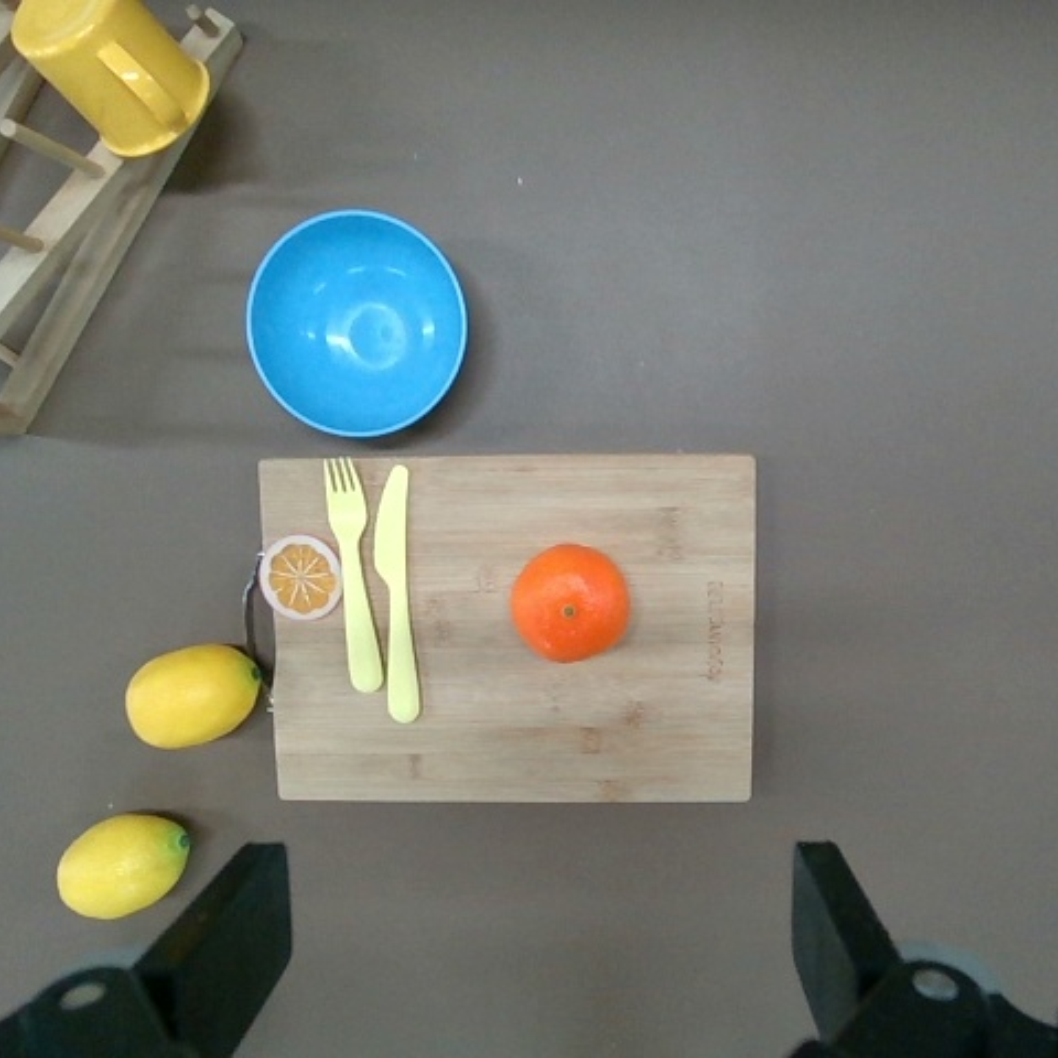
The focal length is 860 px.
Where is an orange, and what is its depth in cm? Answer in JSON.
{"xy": [569, 594], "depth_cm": 51.2}
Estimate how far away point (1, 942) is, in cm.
62.2
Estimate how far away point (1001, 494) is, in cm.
57.0
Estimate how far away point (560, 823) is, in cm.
60.2
